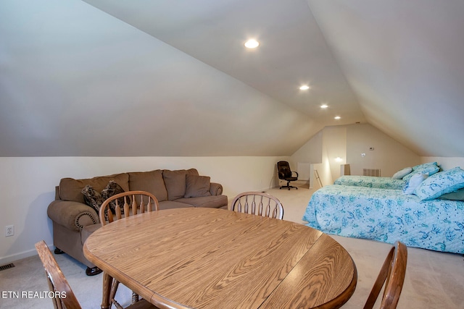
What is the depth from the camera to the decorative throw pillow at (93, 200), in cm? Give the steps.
Opposite edges: (82, 189), (101, 205)
Actual size across the line of sight ≈ 28.0 cm
Size in the image = √((101 − 82)² + (205 − 189)²) = 25 px
Focal length ≈ 230 px
Depth = focal length × actual size ÷ size in the image = 230 × 28.0 ÷ 25 = 257.6 cm
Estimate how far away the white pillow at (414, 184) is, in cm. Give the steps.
Opposite edges: (422, 173), (404, 194)
Actual size across the line of sight ≈ 37.4 cm
Size in the image = √((422 − 404)² + (194 − 173)²) = 28 px
Depth = focal length × actual size ÷ size in the image = 230 × 37.4 ÷ 28 = 307.2 cm
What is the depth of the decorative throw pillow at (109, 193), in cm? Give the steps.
Opposite edges: (105, 186), (122, 212)
Actual size across the line of sight ≈ 36.8 cm
Size in the image = √((122 − 105)² + (212 − 186)²) = 31 px
Depth = focal length × actual size ÷ size in the image = 230 × 36.8 ÷ 31 = 273.0 cm
